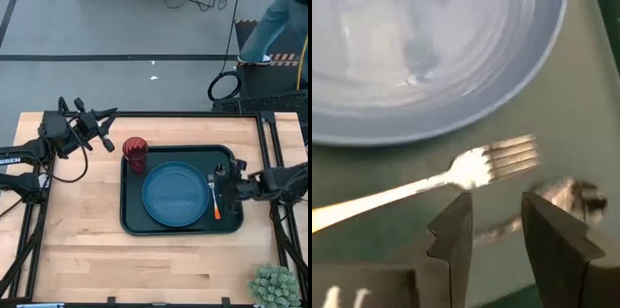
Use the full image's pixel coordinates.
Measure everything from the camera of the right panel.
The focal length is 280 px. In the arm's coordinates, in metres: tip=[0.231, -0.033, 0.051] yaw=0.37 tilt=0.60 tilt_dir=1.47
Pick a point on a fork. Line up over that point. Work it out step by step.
Fork: pixel (366, 201)
Going straight down, the gripper lands at: (455, 201)
Error right in the picture ≈ -0.052 m
Error up in the picture ≈ 0.000 m
Picture right, in the arm's axes = (cos(yaw), sin(yaw)) = (cos(0.37), sin(0.37)) = (0.932, 0.362)
Picture up, in the arm's axes = (-sin(yaw), cos(yaw)) = (-0.362, 0.932)
Move = error right × picture right + error up × picture up = -0.052 × (0.932, 0.362) + 0.000 × (-0.362, 0.932) = (-0.048, -0.019) m
New position = tip + move = (0.231, -0.033) + (-0.048, -0.019) = (0.183, -0.052) m
Distance to move = √((-0.048)² + (-0.019)²) = 0.052 m
Already lined up (within 0.02 m)? 0.052 ≥ 0.02, so no
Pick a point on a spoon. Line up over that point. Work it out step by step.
Spoon: pixel (575, 198)
Going straight down, the gripper lands at: (455, 201)
Error right in the picture ≈ 0.077 m
Error up in the picture ≈ 0.002 m
Picture right, in the arm's axes = (cos(yaw), sin(yaw)) = (cos(0.37), sin(0.37)) = (0.932, 0.362)
Picture up, in the arm's axes = (-sin(yaw), cos(yaw)) = (-0.362, 0.932)
Move = error right × picture right + error up × picture up = 0.077 × (0.932, 0.362) + 0.002 × (-0.362, 0.932) = (0.071, 0.030) m
New position = tip + move = (0.231, -0.033) + (0.071, 0.030) = (0.302, -0.003) m
Distance to move = √(0.071² + 0.030²) = 0.077 m
Already lined up (within 0.02 m)? 0.077 ≥ 0.02, so no
